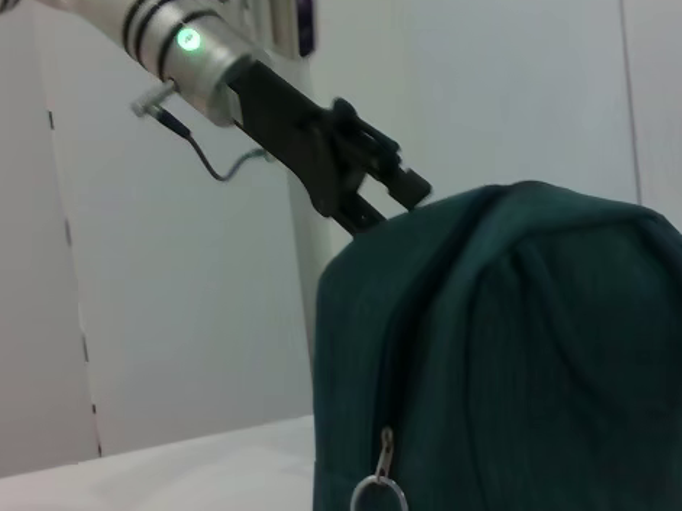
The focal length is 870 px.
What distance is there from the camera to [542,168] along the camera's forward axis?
837mm

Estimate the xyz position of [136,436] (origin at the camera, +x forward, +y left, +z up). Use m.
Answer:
(1.520, 0.349, -0.311)

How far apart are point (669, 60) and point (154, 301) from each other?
1.01m

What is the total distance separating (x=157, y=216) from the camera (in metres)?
1.46

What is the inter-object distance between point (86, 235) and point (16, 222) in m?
0.11

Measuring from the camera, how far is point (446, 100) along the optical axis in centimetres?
96.6

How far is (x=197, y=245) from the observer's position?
58.04 inches

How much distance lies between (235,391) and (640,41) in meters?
1.02

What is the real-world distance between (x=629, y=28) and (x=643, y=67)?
1.38 inches

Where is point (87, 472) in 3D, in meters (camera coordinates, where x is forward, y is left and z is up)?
(0.794, 0.226, -0.194)

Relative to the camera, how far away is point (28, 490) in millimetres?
760

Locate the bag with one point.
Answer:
(545, 387)

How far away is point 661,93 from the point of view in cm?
69.9

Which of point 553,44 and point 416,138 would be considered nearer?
point 553,44

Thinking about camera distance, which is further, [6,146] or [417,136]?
[6,146]

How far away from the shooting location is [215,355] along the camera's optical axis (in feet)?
4.99

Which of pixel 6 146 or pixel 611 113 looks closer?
pixel 611 113

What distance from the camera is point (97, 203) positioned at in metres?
1.44
